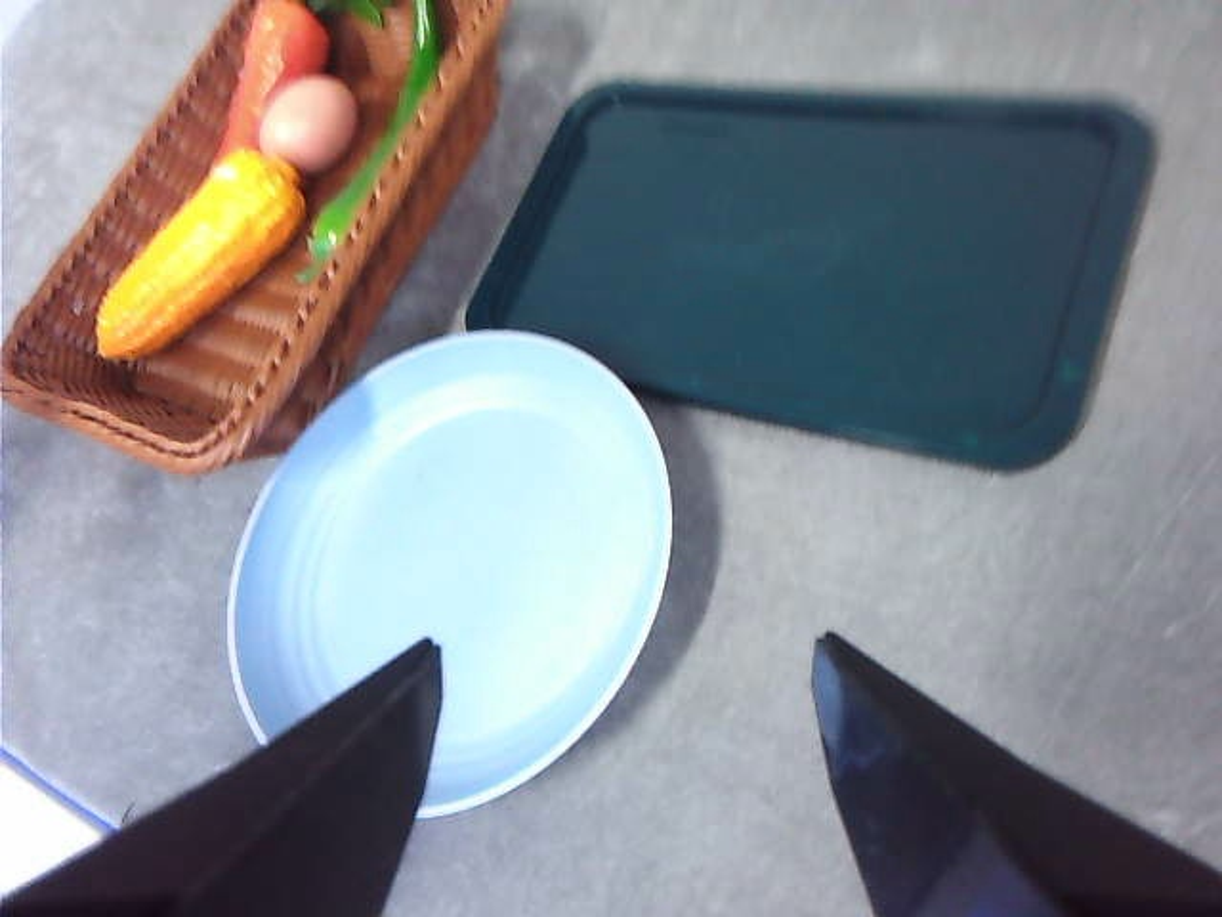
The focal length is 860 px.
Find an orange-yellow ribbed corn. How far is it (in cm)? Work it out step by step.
Pixel: (243, 214)
Endpoints: (117, 357), (286, 165)
Apparent size = √((286 − 117)² + (357 − 165)²) = 256 px
Physical size ≈ 13.3 cm
Distance from the camera = focal length × physical size / apparent size = 860 × 13.3 / 256 = 44.7 cm
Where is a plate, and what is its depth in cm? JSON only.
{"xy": [472, 505], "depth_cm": 37.5}
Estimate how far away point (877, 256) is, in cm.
35.0
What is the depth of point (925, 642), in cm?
28.7
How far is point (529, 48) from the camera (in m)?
0.487
